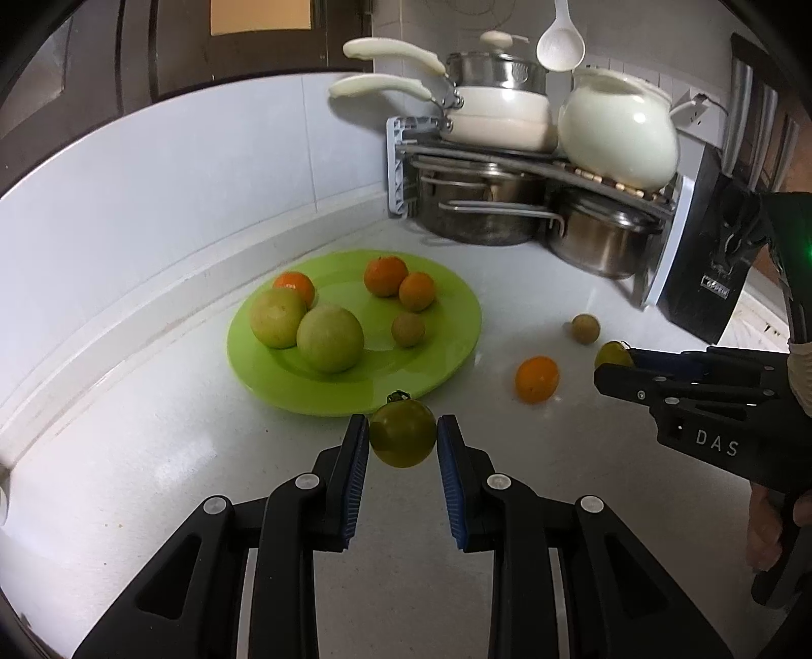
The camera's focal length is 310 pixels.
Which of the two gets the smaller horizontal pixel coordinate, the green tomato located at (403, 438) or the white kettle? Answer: the green tomato
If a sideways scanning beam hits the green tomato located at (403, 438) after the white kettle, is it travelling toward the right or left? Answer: left
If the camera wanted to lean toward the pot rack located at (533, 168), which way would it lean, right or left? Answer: right
